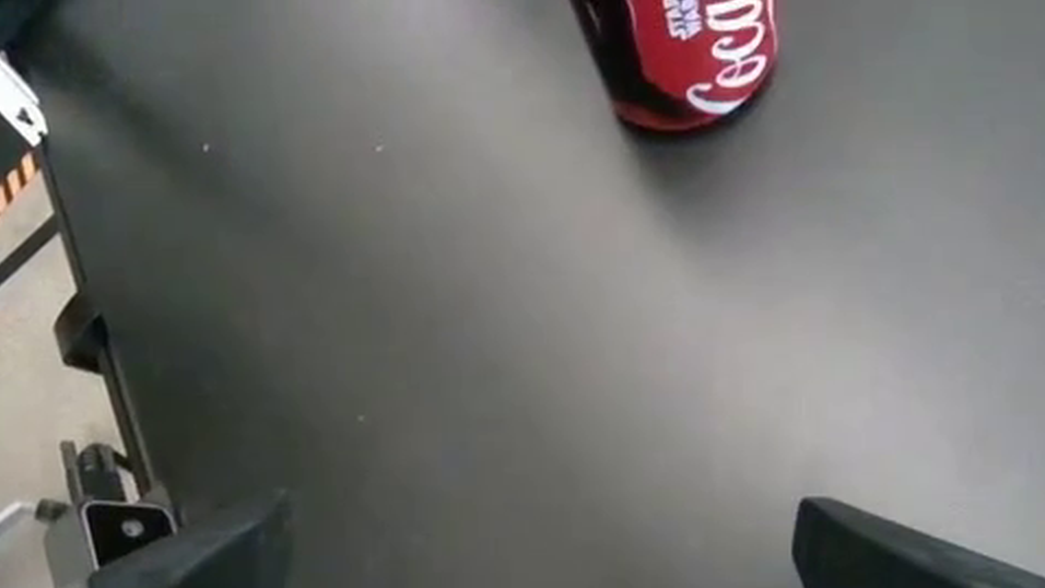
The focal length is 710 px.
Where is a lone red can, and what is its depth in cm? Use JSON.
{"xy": [685, 57], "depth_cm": 23.1}
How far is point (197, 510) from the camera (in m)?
0.321
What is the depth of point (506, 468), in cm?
26.5
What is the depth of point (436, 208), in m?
0.310
